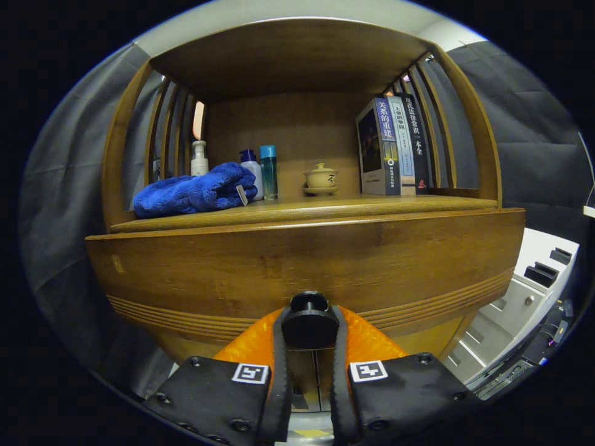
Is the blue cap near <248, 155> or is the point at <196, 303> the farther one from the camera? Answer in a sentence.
The blue cap near <248, 155>, it's more distant.
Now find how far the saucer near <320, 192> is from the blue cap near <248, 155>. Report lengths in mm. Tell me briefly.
Estimated: 211 millimeters.
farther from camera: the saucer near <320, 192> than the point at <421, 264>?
Yes.
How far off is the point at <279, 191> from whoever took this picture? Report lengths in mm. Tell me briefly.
Depth: 572 millimeters.
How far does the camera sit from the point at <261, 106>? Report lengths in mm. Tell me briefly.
521 millimeters or so.
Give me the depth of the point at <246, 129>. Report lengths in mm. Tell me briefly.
About 537 millimeters from the camera.
